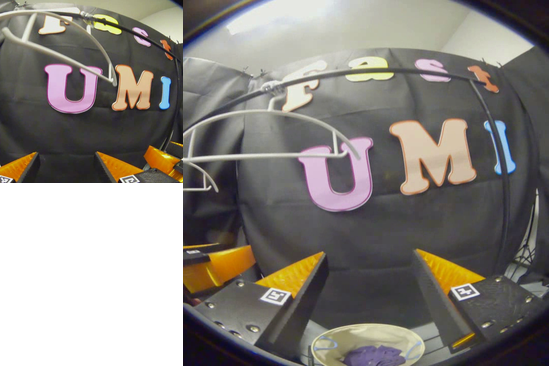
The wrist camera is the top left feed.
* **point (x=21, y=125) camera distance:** 45.1 cm.
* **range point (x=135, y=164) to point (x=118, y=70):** 72.4 cm.
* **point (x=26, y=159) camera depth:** 9.2 cm.
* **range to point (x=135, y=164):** 58.8 cm.
